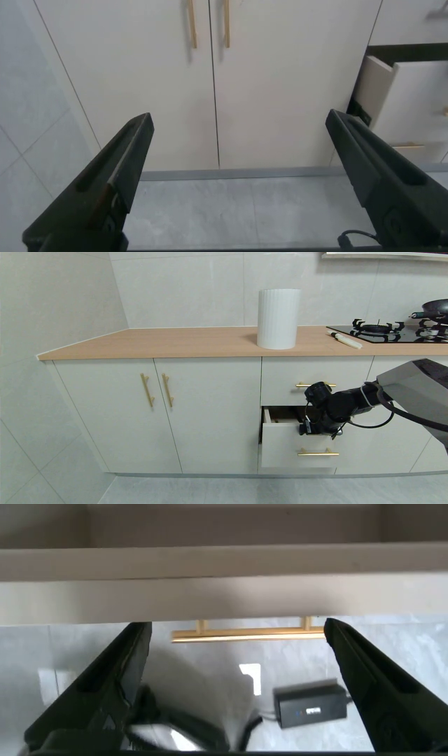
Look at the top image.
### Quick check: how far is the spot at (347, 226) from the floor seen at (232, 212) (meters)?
Around 0.417 m.

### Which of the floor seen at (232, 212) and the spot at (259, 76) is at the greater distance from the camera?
The floor seen at (232, 212).

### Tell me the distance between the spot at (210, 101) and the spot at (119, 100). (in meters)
Around 0.269 m.

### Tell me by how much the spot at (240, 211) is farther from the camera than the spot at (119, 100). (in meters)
Around 0.177 m.

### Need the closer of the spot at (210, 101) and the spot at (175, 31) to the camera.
The spot at (175, 31).

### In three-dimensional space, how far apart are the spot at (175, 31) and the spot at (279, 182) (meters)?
Around 0.690 m.

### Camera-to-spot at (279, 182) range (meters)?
Around 0.959 m.

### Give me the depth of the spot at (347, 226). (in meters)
Around 0.819 m.

